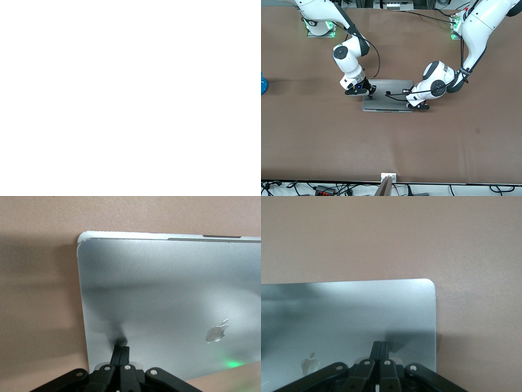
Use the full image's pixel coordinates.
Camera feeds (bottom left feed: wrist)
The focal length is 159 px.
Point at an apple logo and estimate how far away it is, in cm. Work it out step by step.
Location: (216, 333)
Opposite edges: (206, 340), (228, 326)
Span in pixels = sqrt((228 - 206)**2 + (340 - 326)**2) = 26 px
Actual span ~ 3.9 cm
Depth = focal length * actual span / span in pixels = 159 * 3.9 / 26 = 23.9 cm
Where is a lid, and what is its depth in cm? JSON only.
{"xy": [163, 298], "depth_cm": 17.4}
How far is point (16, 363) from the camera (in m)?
0.17
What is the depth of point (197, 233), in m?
0.17
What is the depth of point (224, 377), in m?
0.29
